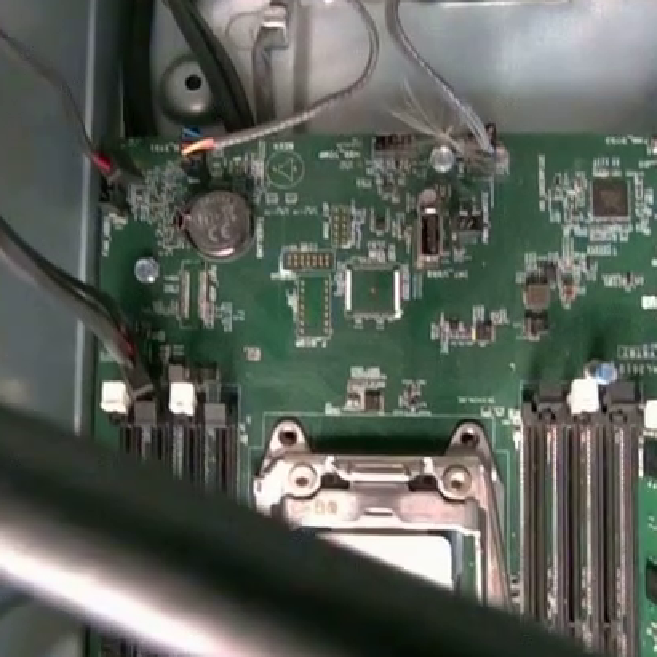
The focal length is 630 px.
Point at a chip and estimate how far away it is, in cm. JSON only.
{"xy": [608, 189], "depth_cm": 19.4}
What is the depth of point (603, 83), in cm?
21.0
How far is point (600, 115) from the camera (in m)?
0.210
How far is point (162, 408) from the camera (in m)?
0.186
